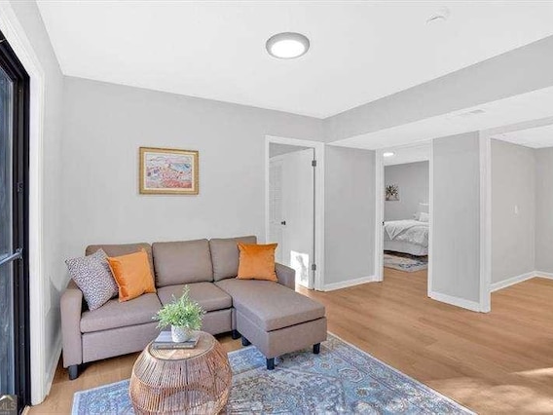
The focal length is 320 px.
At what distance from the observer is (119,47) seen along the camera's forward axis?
240cm

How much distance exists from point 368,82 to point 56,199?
2992mm

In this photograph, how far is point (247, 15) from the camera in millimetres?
2001

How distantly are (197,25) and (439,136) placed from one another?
10.6 ft

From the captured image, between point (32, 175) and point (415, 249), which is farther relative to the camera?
point (415, 249)

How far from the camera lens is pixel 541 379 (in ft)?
7.59

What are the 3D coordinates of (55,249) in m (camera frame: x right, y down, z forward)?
(-1.78, 0.34, 2.54)

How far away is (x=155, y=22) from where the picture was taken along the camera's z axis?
82.0 inches

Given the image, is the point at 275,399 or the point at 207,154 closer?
the point at 275,399

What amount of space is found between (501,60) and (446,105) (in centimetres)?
52

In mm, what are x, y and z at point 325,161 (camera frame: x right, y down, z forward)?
(674, -639, 4462)

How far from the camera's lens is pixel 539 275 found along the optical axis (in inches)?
210

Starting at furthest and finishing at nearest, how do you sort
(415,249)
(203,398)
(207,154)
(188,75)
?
(415,249)
(207,154)
(188,75)
(203,398)

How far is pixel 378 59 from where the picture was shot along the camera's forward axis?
2649mm

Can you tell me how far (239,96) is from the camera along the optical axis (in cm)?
355

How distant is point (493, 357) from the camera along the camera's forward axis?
104 inches

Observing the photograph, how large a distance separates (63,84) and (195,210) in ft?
5.53

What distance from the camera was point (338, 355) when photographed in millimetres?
2617

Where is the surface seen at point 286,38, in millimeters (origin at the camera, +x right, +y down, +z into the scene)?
(70, -1188, 2266)

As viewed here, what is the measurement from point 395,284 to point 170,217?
338cm

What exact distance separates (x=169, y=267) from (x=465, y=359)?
2.65 metres

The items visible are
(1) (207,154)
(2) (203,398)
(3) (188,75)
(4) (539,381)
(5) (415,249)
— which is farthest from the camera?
(5) (415,249)

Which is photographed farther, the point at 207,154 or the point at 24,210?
the point at 207,154
